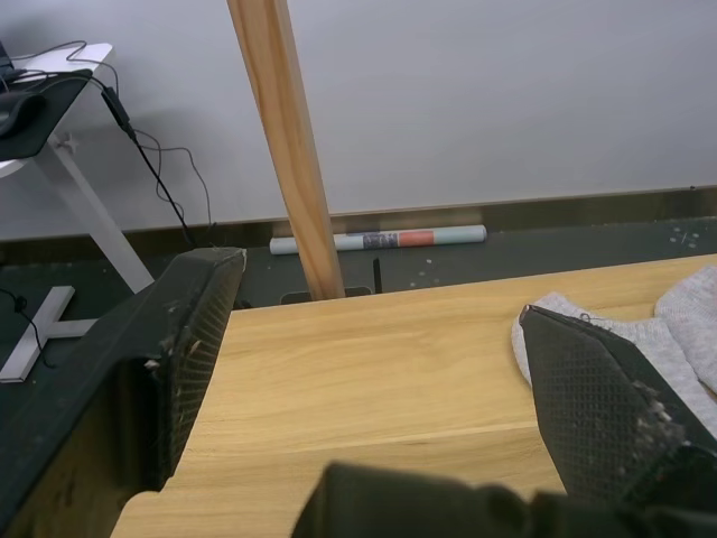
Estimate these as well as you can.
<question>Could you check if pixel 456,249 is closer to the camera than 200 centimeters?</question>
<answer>Yes.</answer>
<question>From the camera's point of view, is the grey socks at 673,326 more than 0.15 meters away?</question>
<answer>Yes.</answer>
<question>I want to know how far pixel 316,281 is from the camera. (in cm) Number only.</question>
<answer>34.1</answer>
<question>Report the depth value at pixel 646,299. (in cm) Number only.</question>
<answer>27.9</answer>
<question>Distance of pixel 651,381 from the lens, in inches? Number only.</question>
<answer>2.7</answer>
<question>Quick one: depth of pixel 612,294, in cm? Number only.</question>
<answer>29.1</answer>
